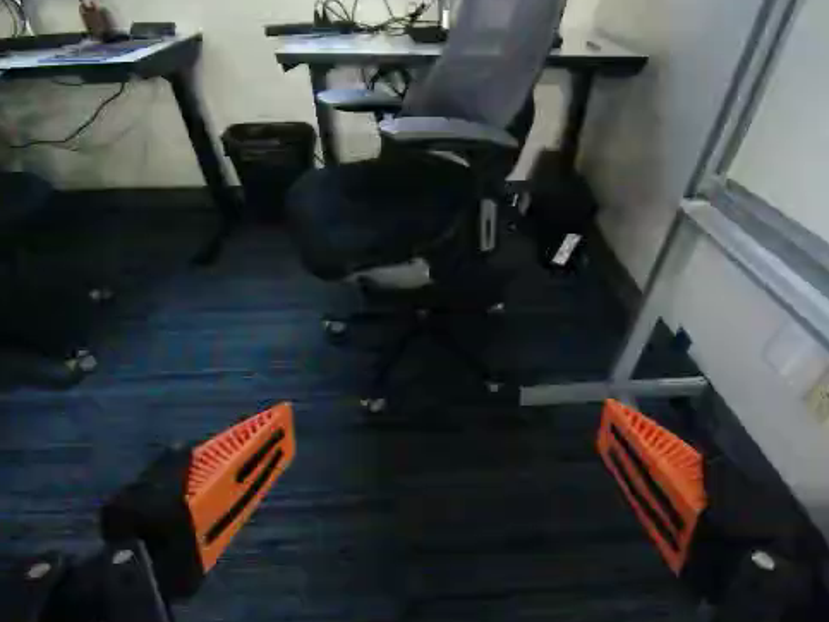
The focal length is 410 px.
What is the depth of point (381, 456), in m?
1.09
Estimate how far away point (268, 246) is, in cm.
183.4
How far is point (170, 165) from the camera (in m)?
2.02
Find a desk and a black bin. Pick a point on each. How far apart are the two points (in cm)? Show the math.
Desk: at (605, 57), depth: about 135.9 cm
Black bin: at (272, 157), depth: about 179.7 cm
Gap across the image: about 130.2 cm
Depth gap = 179.7 - 135.9 = 43.8 cm
Straight-line distance = sqrt(gap across the image^2 + depth gap^2) = sqrt(130.2^2 + 43.8^2) = 137.4 cm
